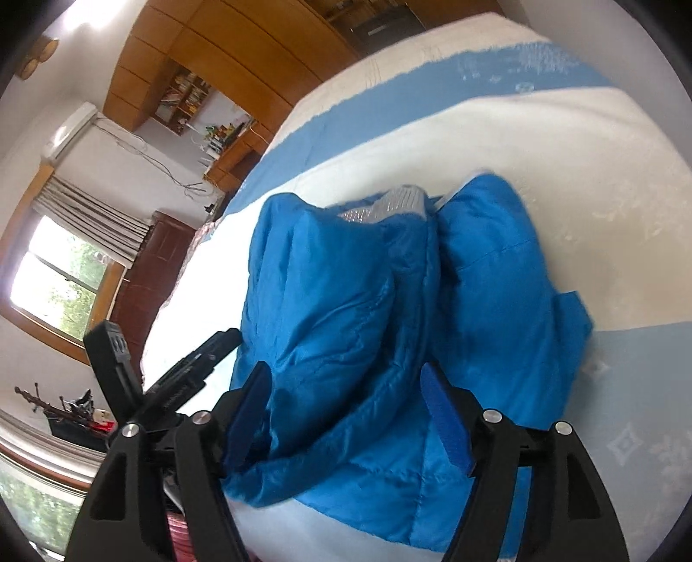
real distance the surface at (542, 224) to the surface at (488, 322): 13.0 centimetres
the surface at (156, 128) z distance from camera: 216.7 centimetres
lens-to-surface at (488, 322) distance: 13.8 centimetres
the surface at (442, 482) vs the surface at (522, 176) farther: the surface at (522, 176)
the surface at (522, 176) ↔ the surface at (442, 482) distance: 28.1 centimetres
